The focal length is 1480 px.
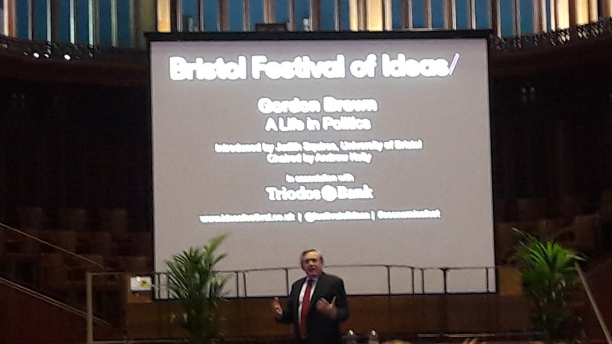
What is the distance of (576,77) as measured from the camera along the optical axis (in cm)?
1862

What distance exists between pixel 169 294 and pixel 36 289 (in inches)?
79.4

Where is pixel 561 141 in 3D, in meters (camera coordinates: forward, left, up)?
(18.90, -3.26, 0.39)

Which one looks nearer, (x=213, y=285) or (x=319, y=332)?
(x=319, y=332)

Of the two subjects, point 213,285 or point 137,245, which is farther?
point 137,245

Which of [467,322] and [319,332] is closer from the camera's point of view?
[319,332]

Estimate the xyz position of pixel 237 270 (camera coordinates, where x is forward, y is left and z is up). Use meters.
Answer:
(14.32, 0.66, -0.95)

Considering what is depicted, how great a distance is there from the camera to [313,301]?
10424mm

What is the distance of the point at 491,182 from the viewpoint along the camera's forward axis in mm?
14287

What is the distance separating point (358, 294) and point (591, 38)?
17.7 feet

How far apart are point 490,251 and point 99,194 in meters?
6.77

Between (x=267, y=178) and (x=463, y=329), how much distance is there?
7.86ft

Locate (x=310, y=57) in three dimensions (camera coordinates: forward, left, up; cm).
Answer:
(1435, -5, 111)

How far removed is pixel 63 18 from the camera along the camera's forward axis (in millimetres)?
19296

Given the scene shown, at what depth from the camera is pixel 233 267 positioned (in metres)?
14.4

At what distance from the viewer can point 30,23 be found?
1894 cm

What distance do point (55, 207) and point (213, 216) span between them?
5278 millimetres

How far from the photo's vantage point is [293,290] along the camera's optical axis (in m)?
10.5

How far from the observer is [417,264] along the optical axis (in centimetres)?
1441

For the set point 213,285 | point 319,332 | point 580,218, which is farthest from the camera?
point 580,218

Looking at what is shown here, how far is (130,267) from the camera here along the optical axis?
17475 mm

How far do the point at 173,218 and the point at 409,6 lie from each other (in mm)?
7085

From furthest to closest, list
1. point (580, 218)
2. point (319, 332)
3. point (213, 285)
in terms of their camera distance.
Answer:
point (580, 218) → point (213, 285) → point (319, 332)
